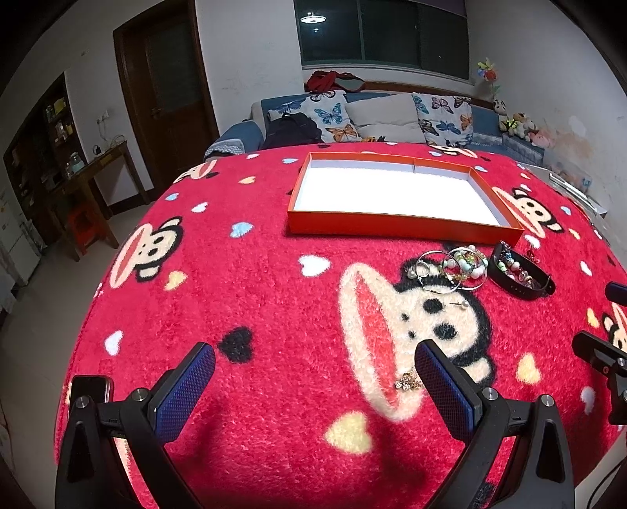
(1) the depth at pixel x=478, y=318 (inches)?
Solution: 7.0 in.
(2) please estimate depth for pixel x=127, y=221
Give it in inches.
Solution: 75.0 in.
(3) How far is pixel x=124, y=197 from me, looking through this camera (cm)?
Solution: 200.4 cm.
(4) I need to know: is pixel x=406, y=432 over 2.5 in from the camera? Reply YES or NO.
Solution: YES.
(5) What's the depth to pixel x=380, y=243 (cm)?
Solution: 25.6 cm.
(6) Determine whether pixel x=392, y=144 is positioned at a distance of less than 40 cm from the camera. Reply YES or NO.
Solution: NO.
